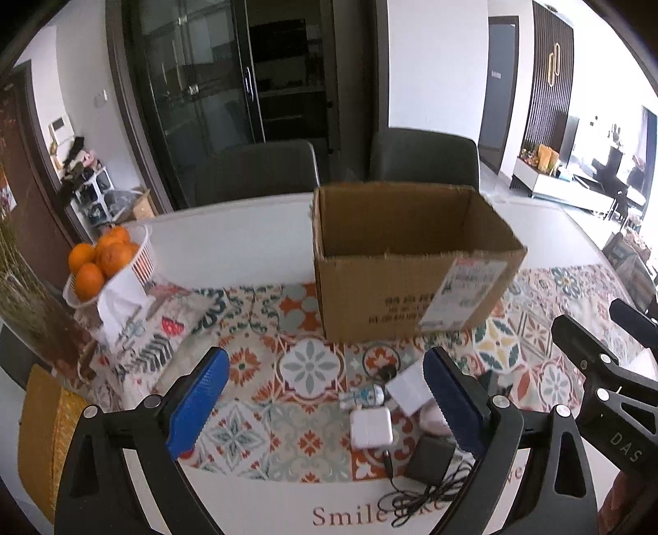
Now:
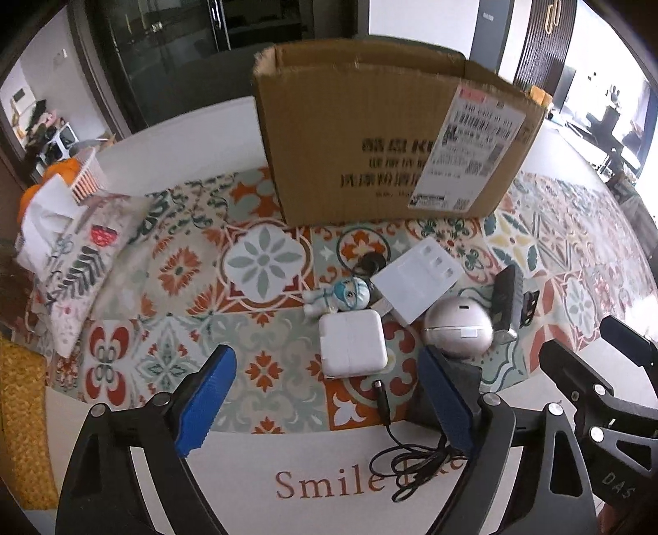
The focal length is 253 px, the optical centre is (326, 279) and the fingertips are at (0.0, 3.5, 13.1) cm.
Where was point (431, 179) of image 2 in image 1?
[432, 313]
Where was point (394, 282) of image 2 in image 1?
[401, 388]
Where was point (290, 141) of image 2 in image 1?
[337, 300]
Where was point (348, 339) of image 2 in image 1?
[368, 425]
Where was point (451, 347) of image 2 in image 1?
[436, 430]
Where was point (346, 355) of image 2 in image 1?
[367, 435]
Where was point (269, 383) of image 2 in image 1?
[313, 451]
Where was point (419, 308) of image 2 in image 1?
[417, 405]
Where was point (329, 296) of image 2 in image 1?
[357, 398]
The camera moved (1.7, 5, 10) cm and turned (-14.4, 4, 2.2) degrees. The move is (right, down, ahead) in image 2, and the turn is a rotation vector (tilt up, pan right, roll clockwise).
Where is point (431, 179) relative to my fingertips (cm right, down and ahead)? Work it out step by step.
Same point in image 1: (432, 313)
Lens distortion: too large to triangulate
Depth ≈ 19.2 cm
Right of the camera ≈ 9.0 cm
Down from the camera ≈ -8.6 cm
From the fingertips = (right, down, depth) − fingertips = (9.0, -8.6, 19.2) − (0.0, 3.5, 13.1) = (9.0, -12.1, 6.1) cm
Between the fingers? no
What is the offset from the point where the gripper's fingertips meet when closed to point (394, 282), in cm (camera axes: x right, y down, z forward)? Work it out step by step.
Same point in image 1: (401, 388)
Lens distortion: too large to triangulate
Depth ≈ 19.7 cm
Right of the camera = (x − centre x) × depth / focal length = (394 − 326) × 19.7 / 253 = 5.3 cm
Down from the camera = (y − centre y) × depth / focal length = (282 − 279) × 19.7 / 253 = 0.2 cm
From the fingertips = (right, down, depth) − fingertips = (5.3, 0.2, 19.7) − (0.0, 3.5, 13.1) = (5.3, -3.3, 6.6) cm
Between the fingers? no
